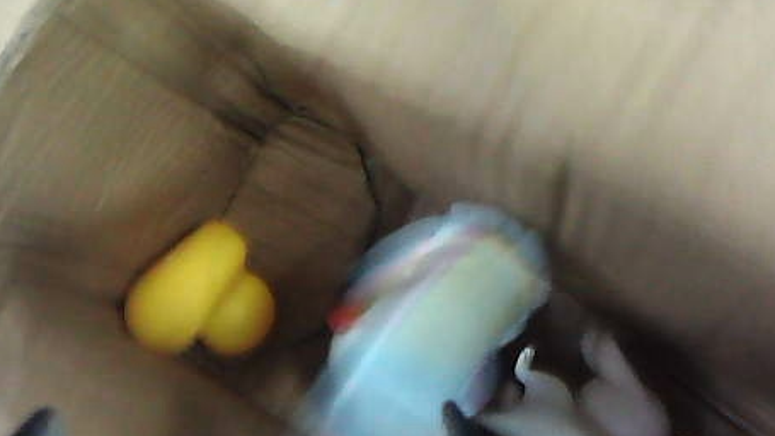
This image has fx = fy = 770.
In top-left-origin pixel coordinates, would checking whether the y of the doll seen at (564, 435) exceeds the y of the yellow toy seen at (203, 292) return true?
yes
Viewing this photo upside down, on which side of the yellow toy seen at (203, 292) does the doll seen at (564, 435) appear: left or right?
left
Swiping the doll seen at (564, 435) away from the gripper: right or left, from the camera's view?
right
Looking at a transparency of this image from the side where it reads correctly, is the yellow toy seen at (203, 292) to the right or left?
left
